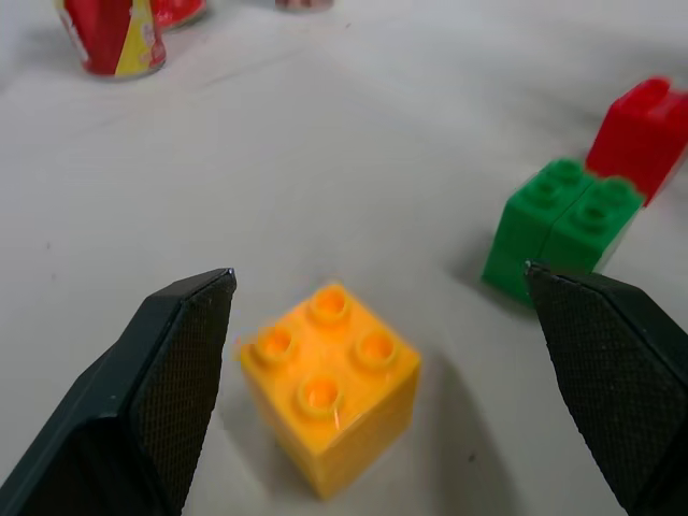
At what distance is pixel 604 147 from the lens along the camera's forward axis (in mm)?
181

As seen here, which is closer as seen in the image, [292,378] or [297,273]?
[292,378]

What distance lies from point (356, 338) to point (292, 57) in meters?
0.26

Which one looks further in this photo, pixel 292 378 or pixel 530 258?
pixel 530 258

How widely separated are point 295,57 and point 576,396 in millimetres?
289

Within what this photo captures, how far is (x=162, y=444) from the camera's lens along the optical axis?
2.46 inches

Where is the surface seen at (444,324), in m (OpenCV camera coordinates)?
(0.034, 0.022, 0.145)

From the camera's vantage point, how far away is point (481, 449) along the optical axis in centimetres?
11.6

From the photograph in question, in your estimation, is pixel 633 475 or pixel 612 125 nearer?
pixel 633 475

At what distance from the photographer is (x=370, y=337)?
3.94 inches

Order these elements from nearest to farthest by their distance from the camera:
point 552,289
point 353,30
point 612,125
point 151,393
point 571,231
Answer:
1. point 151,393
2. point 552,289
3. point 571,231
4. point 612,125
5. point 353,30

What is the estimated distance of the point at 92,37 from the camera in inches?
10.09

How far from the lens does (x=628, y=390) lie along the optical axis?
65 mm

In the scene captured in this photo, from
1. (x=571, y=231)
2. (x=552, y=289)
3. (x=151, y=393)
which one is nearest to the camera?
(x=151, y=393)

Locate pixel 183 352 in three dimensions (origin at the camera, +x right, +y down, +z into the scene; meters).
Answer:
(-0.027, 0.016, 0.071)

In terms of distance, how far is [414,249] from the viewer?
170 mm

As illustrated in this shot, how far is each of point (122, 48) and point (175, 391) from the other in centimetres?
27.4

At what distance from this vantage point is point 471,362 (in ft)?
0.44

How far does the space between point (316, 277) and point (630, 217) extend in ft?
0.34

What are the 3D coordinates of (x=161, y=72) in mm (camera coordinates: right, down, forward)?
(-125, -127, 287)

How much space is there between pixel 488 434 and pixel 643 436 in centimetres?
6.1

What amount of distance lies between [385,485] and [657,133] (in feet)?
0.55

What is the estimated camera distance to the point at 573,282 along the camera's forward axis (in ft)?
0.27
